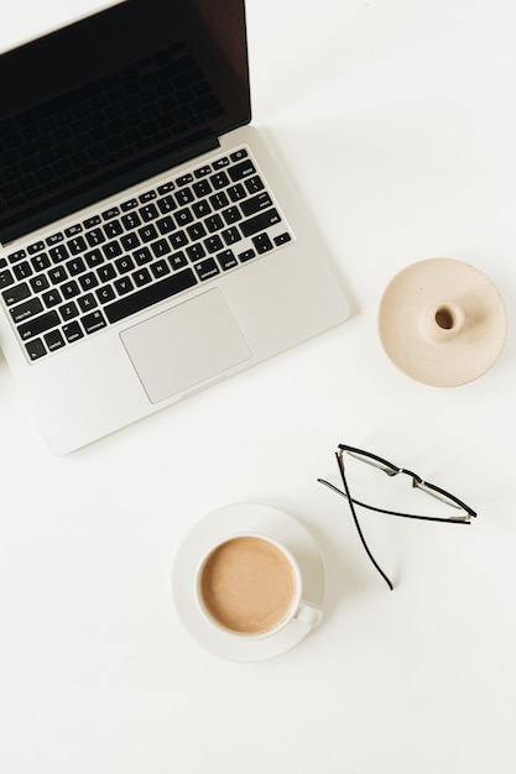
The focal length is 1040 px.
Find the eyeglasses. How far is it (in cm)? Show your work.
Location: (415, 485)
Endpoints: (318, 479), (468, 523)
Span in the image = √((468 − 318)² + (523 − 479)²) = 156 px
Actual span ≈ 14.9 cm
Depth = focal length × actual span ÷ span in the image = 1040 × 14.9 ÷ 156 = 99.3 cm
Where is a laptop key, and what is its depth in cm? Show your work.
Location: (150, 296)
Endpoints: (107, 315), (194, 275)
Span in the image = √((194 − 107)² + (315 − 275)²) = 96 px
Actual span ≈ 9.3 cm
Depth = focal length × actual span ÷ span in the image = 1040 × 9.3 ÷ 96 = 100.8 cm
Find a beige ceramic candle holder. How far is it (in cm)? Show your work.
Location: (442, 322)
Endpoints: (396, 275), (488, 369)
Span in the image = √((488 − 396)² + (369 − 275)²) = 132 px
Actual span ≈ 12.4 cm
Depth = focal length × actual span ÷ span in the image = 1040 × 12.4 ÷ 132 = 97.7 cm
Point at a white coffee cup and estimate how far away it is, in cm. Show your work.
Location: (251, 587)
Endpoints: (198, 565), (321, 616)
Span in the image = √((321 − 198)² + (616 − 565)²) = 133 px
Actual span ≈ 12.3 cm
Depth = focal length × actual span ÷ span in the image = 1040 × 12.3 ÷ 133 = 96.2 cm
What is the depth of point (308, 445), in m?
1.007
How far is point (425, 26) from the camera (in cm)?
104.3
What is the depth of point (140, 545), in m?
1.006
